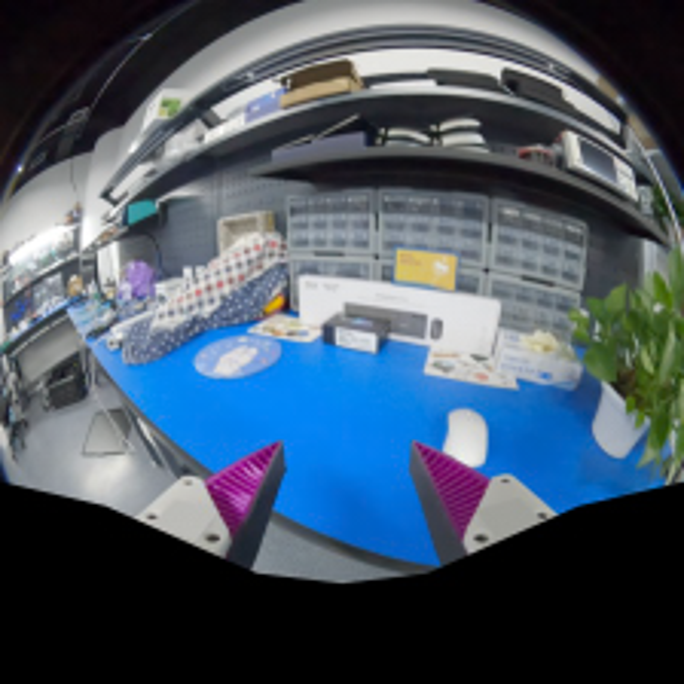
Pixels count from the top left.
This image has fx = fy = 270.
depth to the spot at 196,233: 1.18 meters
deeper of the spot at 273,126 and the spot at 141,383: the spot at 273,126
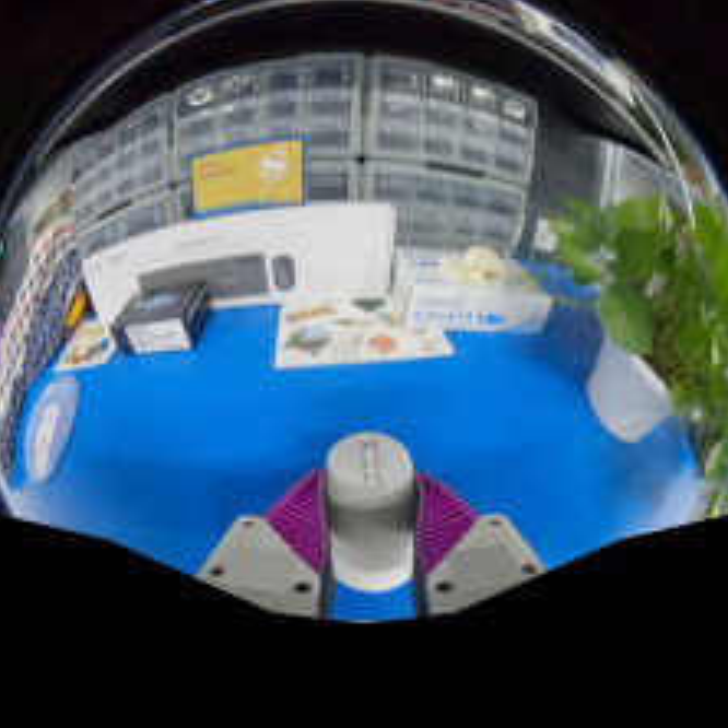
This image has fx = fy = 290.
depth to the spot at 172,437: 0.23 meters
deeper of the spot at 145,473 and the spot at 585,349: the spot at 585,349
